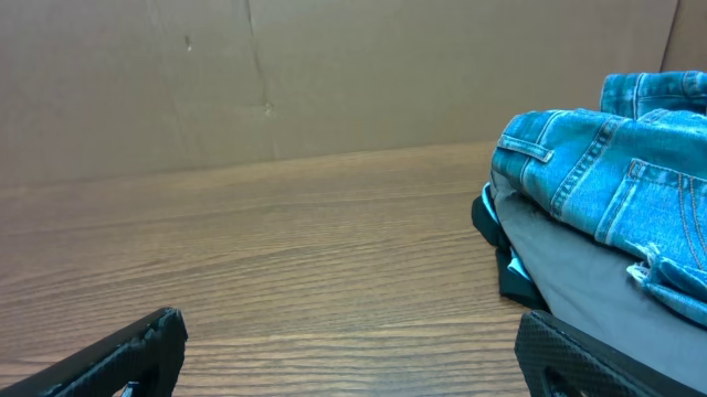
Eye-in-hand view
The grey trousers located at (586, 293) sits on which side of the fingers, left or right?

It's right for the grey trousers located at (586, 293).

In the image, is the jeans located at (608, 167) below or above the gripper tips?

In the image, the jeans located at (608, 167) is above the gripper tips.

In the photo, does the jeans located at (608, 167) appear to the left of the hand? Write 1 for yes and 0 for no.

0

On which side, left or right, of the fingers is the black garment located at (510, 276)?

That's right.

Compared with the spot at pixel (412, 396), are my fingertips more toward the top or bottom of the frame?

The fingertips are closer to the top edge than the spot at pixel (412, 396).

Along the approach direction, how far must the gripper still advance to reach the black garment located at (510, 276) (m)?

0.191 meters from the fingertips.

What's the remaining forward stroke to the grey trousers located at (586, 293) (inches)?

5.6 inches in the pointing direction.

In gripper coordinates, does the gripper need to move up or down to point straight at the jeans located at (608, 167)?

To aim directly at the jeans located at (608, 167), the end effector must shift, in its own frame, down.

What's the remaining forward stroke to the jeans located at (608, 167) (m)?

Estimated 0.200 meters.

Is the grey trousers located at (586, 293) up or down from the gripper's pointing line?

In the gripper frame, pointing straight at the grey trousers located at (586, 293) requires the gripper to move down.

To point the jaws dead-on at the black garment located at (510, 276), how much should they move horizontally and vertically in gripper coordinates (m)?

Go 0.143 meters to the right and 0.127 meters down.

